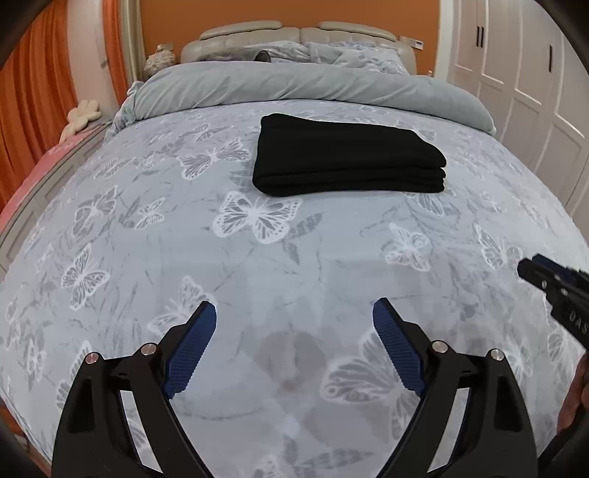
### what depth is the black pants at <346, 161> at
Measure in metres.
Approx. 0.301 m.

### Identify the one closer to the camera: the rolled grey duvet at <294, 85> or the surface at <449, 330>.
The surface at <449, 330>.

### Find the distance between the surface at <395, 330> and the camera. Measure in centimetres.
Approx. 8.7 cm.

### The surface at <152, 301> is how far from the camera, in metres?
Approx. 0.203 m.

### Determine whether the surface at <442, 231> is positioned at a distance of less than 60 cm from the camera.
Yep.

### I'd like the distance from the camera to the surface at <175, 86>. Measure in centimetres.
Approx. 70.6 cm.

